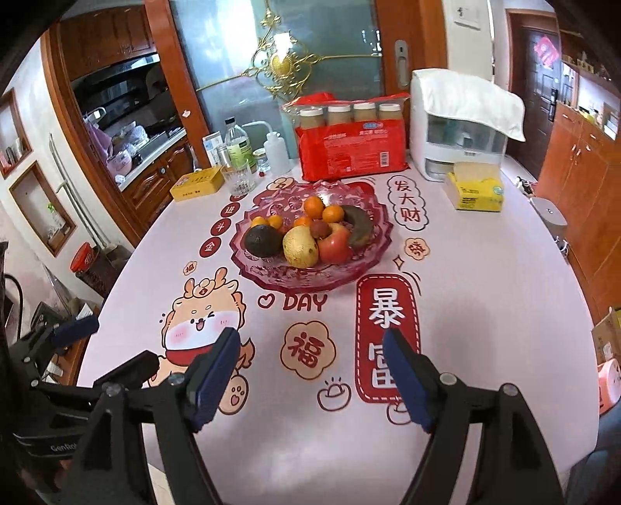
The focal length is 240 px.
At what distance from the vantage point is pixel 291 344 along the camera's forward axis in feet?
1.107

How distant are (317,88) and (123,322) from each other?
2.685 feet

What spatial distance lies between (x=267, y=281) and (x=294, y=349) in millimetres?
107

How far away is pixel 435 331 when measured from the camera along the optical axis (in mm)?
310

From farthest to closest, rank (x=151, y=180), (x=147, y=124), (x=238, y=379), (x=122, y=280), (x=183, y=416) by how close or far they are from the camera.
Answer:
(x=147, y=124) → (x=151, y=180) → (x=122, y=280) → (x=238, y=379) → (x=183, y=416)

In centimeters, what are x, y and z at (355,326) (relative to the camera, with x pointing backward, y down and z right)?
(-34.0, 8.7, 6.6)

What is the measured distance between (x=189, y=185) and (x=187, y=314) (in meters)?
0.465

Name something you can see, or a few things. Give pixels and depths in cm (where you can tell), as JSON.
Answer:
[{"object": "dark avocado", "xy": [263, 241], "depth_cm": 38.1}, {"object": "yellow tin", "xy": [198, 183], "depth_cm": 65.0}, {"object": "dark banana", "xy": [361, 227], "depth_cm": 37.3}, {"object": "yellow pear", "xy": [299, 247], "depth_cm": 37.2}, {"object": "red glass fruit plate", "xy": [272, 280]}, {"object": "red apple", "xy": [336, 246], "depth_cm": 37.5}]

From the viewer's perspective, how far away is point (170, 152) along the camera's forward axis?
145.0 cm

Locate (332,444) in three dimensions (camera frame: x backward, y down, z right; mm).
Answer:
(-237, 223, 27)

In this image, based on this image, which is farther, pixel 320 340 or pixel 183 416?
pixel 320 340

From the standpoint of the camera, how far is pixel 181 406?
0.067 metres

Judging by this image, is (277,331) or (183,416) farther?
(277,331)

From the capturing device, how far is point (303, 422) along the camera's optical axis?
0.860 ft

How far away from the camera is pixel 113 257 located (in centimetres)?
119.9

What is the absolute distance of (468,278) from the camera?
1.159 ft

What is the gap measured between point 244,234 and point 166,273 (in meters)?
0.238

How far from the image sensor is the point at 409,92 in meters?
0.511
